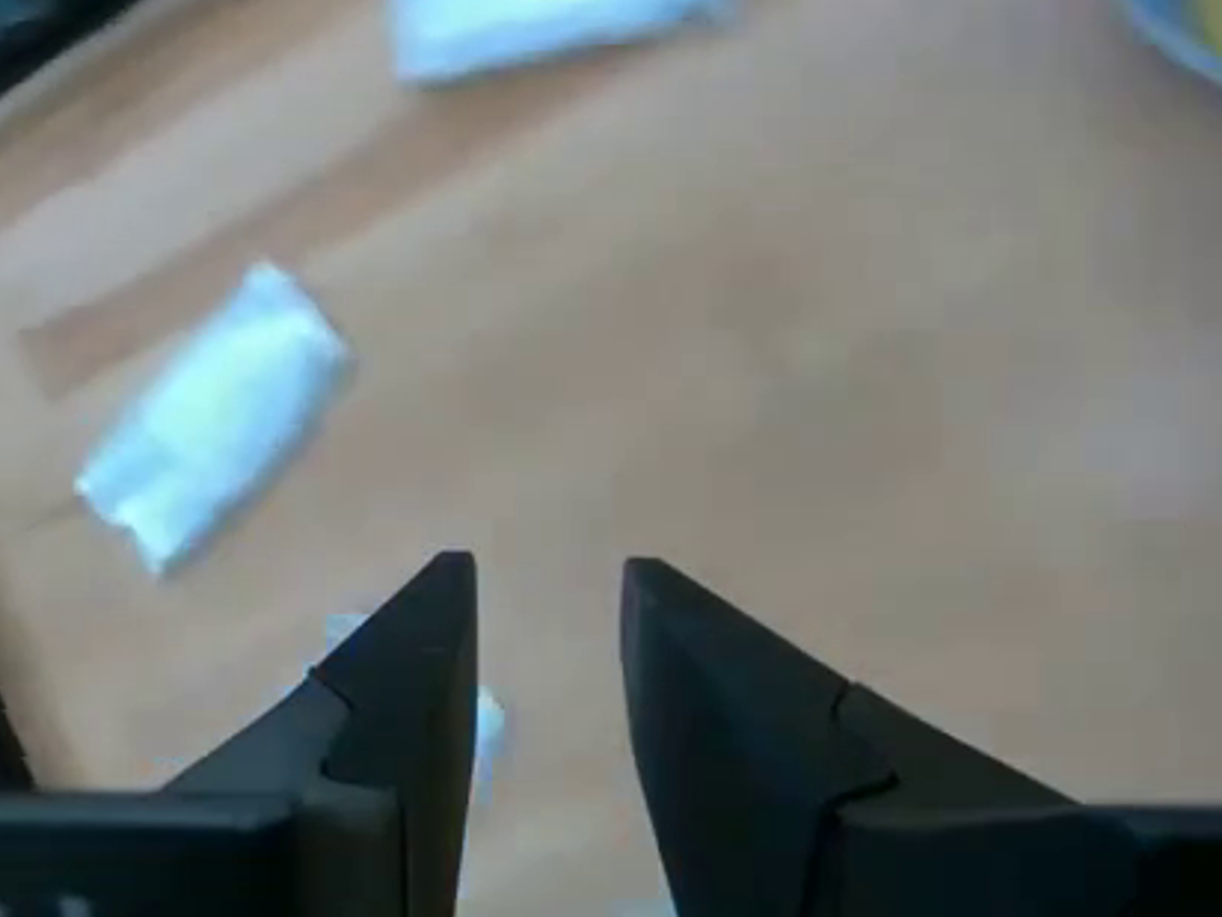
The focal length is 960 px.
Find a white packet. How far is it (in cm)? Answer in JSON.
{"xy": [212, 413], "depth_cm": 27.2}
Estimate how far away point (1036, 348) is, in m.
0.223
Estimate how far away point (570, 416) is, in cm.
24.9
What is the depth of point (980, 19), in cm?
22.7
